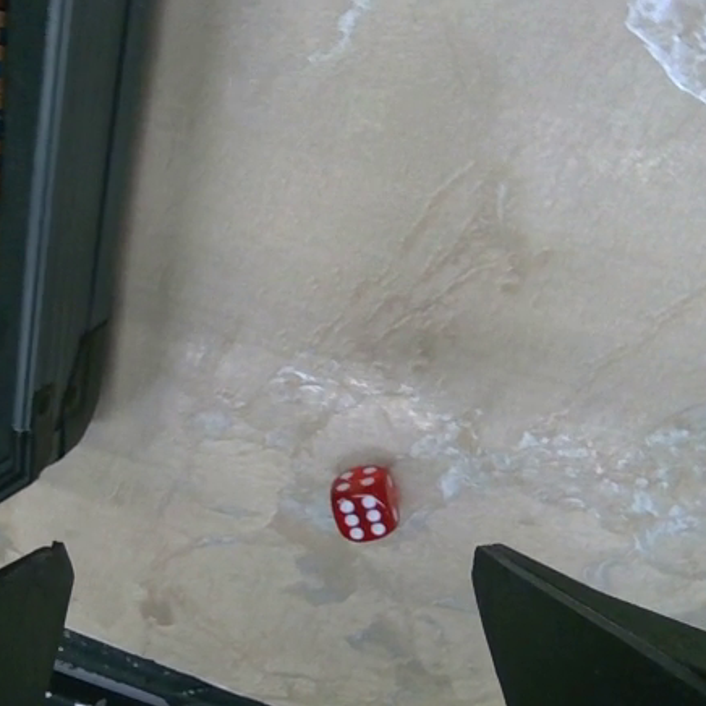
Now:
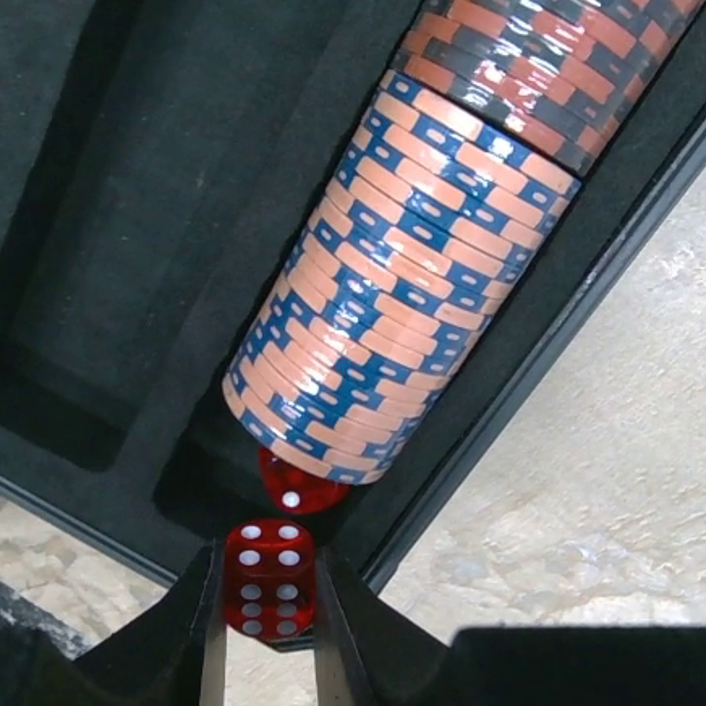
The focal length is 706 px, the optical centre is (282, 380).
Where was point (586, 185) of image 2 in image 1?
[8, 11]
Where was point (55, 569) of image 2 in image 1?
out of view
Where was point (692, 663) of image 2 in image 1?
on the gripper
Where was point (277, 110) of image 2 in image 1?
out of view
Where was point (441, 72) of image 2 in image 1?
out of view
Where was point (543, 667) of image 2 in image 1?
on the gripper
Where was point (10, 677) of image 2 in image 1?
on the gripper
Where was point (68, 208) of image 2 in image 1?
out of view
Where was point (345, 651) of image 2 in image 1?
on the gripper
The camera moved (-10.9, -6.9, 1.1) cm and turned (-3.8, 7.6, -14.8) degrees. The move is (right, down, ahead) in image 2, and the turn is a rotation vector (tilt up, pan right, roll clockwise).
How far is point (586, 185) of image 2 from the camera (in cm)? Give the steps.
In image 1: (8, 11)
Lens distortion: small
With the camera's turn undone = (8, 11) rotated by (3.8, -7.6, 14.8) degrees = (4, -151)
Disparity in x = 4 - 586 = -582 px
Pixels from centre = 4 - 282 = -278 px
Depth = (focal length * move right - pixels from centre * move ahead) / disparity = (706 * (-10.9) - (-278) * 1.1) / (-582) = (-7695.4 - (-305.8)) / (-582) = -7389.6 / (-582) = 12.7 cm
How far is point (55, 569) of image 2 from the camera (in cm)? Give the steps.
In image 1: out of view, so can't triangulate
Depth: about 24.1 cm
